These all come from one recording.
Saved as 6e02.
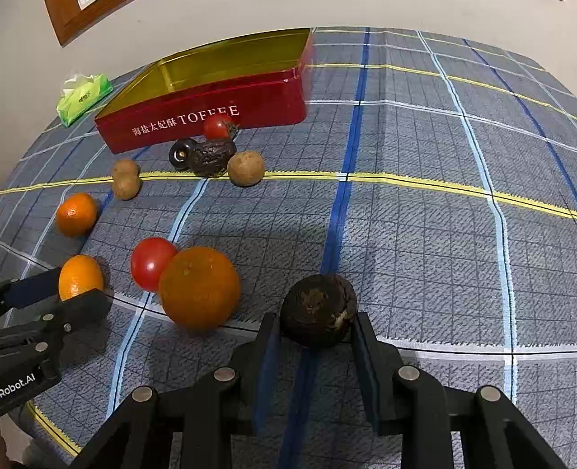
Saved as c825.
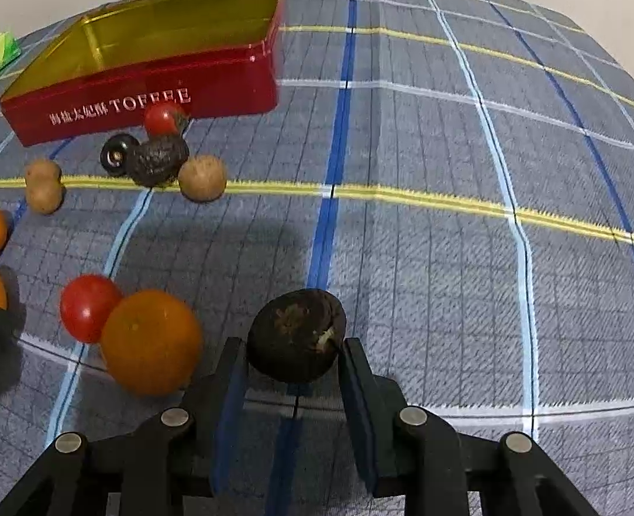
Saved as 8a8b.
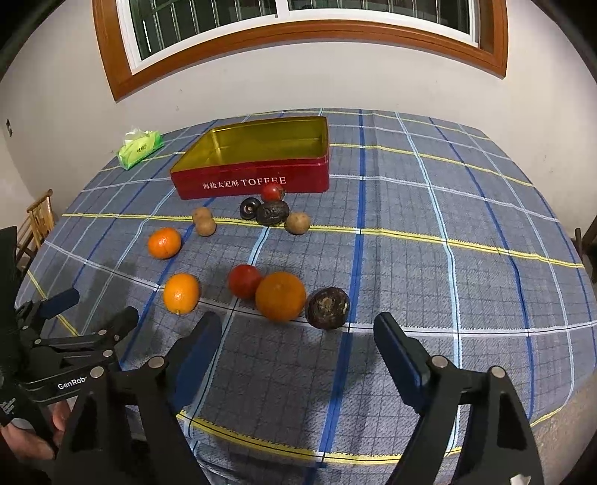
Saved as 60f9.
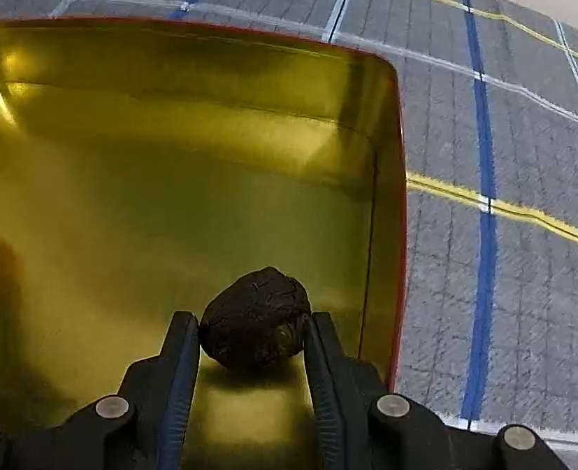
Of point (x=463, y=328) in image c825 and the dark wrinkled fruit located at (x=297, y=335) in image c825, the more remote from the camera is point (x=463, y=328) in image c825.
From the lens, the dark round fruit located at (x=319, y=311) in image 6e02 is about 10.9 centimeters away.
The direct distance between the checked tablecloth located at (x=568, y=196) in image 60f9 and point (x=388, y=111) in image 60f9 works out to 13.1 centimeters.
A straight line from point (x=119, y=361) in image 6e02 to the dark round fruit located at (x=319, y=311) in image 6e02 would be 12.6 centimeters long.
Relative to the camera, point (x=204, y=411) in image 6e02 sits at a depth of 6.0 centimeters.
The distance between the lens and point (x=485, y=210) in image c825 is 18.4 centimeters.
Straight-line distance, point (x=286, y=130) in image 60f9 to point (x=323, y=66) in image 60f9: 3.9 centimeters.
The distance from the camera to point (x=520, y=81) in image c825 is 26.6 centimeters.
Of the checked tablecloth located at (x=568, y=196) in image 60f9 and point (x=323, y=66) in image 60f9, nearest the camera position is point (x=323, y=66) in image 60f9.
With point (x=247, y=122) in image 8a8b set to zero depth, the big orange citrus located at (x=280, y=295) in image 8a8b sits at -21.4 centimeters.
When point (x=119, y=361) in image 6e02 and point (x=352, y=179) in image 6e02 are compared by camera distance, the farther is point (x=352, y=179) in image 6e02.
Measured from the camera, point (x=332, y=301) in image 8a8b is 17.5 centimeters away.
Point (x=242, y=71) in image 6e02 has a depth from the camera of 34.0 centimeters.
